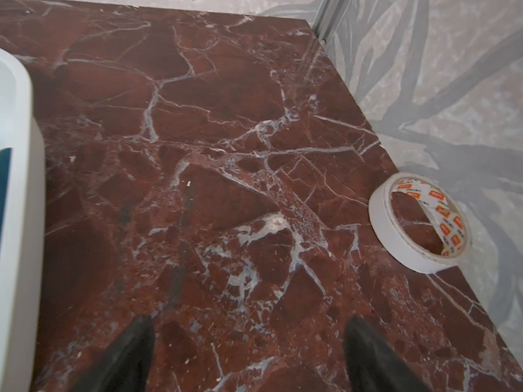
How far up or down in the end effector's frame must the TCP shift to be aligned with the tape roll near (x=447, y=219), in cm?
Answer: down 7.1
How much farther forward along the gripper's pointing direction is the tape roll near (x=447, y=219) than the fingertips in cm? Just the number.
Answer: 16.7
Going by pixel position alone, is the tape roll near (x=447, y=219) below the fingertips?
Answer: no
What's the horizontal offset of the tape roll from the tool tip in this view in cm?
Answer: right 21.0
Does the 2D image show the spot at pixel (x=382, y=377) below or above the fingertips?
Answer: below
